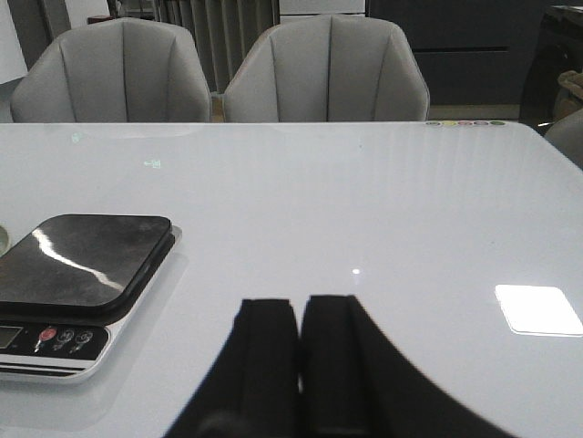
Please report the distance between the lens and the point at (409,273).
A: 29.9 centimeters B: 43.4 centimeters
B
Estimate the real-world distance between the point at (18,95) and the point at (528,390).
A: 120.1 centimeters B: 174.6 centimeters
A
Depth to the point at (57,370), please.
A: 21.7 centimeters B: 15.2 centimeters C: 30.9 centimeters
C
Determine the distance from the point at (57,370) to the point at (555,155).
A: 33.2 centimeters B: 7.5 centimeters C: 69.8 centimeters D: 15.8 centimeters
C
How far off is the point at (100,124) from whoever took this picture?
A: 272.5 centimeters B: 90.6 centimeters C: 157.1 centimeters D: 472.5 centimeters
B
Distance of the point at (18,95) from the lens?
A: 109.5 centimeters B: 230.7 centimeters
A
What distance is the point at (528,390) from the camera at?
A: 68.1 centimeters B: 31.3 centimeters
B
